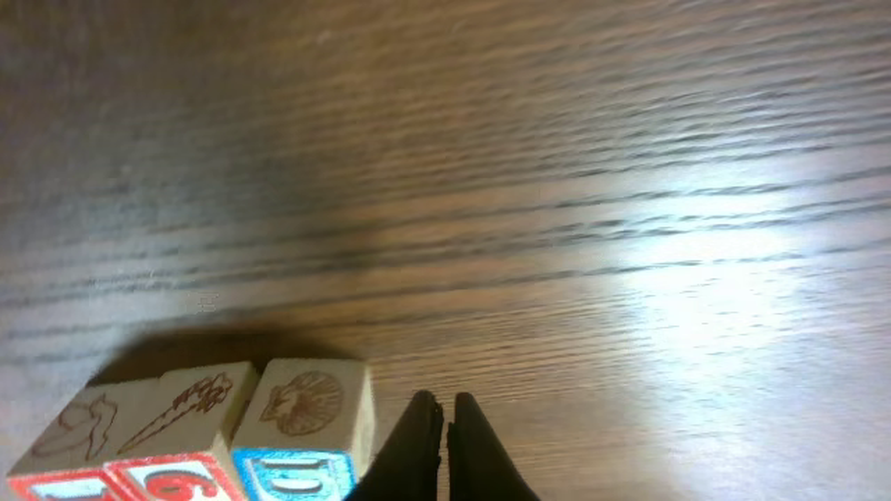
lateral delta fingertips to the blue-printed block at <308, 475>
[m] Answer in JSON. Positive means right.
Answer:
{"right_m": -0.03}
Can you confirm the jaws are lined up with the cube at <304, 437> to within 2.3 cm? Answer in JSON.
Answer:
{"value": false}
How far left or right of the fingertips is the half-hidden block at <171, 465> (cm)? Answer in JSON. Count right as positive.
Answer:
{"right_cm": -7}
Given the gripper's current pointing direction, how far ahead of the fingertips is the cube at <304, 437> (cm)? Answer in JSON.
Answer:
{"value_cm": 1}
